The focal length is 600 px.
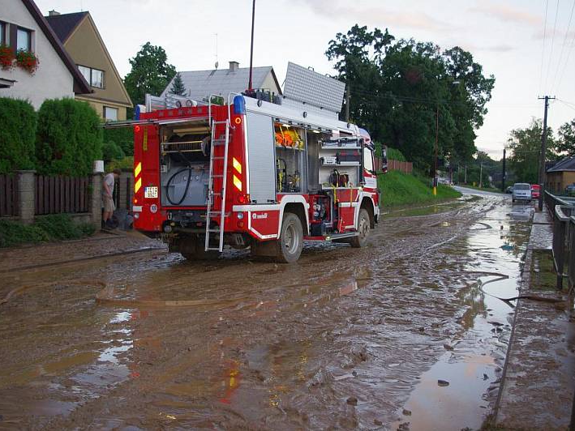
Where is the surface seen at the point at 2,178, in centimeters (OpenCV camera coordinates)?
(-694, -90, 1476)

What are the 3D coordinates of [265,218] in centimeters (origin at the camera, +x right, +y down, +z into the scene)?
(-41, 5, 1140)

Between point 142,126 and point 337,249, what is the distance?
594cm

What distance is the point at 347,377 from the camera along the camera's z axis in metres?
5.47

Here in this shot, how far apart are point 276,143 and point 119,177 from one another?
838cm

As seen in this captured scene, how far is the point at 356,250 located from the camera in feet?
49.1

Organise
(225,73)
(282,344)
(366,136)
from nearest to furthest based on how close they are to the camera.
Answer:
1. (282,344)
2. (366,136)
3. (225,73)

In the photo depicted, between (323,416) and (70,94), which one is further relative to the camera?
(70,94)

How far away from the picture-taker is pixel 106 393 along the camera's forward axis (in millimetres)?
4922

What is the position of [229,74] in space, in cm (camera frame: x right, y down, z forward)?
(-568, -1388, 5939)

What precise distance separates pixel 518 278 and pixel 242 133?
573cm

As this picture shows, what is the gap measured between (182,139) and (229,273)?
2.83 m

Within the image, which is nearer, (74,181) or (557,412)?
(557,412)

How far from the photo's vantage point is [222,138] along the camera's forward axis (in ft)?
35.9

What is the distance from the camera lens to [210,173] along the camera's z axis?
1088 centimetres

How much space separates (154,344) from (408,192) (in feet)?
153

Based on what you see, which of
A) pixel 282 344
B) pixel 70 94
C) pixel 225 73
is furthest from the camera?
pixel 225 73

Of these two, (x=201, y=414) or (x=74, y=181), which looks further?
(x=74, y=181)

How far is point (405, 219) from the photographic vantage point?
2803cm

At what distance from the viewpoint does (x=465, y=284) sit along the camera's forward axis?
1022cm

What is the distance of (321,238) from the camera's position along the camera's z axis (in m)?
13.5

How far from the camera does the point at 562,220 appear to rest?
10.5 m

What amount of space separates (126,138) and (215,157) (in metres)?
24.2
